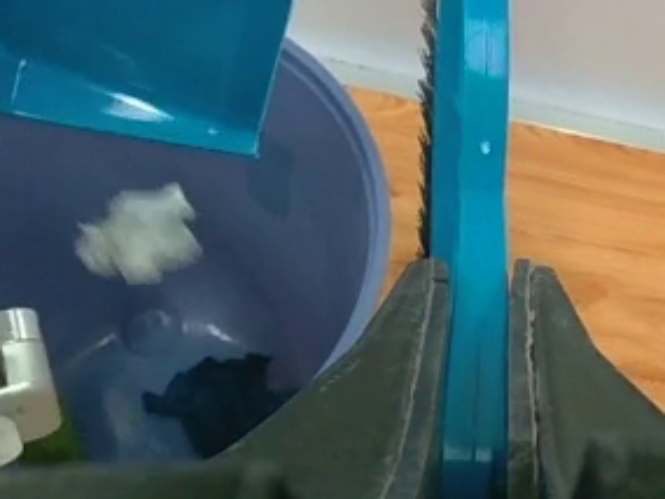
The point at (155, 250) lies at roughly 24.4 in from the camera.
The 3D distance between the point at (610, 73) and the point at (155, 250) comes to 14.7 in.
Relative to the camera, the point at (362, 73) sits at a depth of 31.7 in.
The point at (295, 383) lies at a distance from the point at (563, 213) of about 9.6 in.
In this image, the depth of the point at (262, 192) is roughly 22.4 in.
